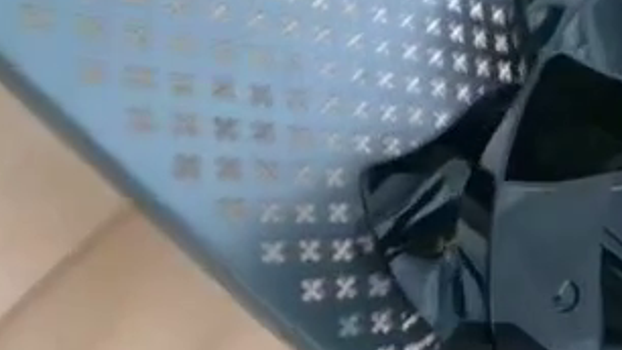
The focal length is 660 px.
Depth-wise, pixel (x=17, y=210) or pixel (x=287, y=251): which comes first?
It's pixel (x=287, y=251).
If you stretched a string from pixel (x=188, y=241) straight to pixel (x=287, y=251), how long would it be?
Around 2.7 centimetres.
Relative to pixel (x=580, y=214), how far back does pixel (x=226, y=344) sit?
My estimate is 19.2 centimetres.
